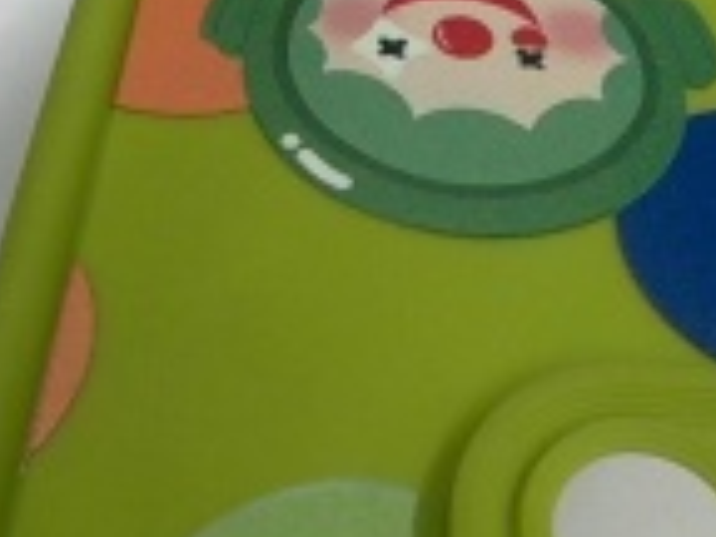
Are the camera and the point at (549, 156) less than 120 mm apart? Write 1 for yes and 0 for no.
1

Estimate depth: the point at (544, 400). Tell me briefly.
74 mm, roughly.

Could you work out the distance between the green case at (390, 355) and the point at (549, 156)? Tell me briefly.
Roughly 23 mm in a straight line.

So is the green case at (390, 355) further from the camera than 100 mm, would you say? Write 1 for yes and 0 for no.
0

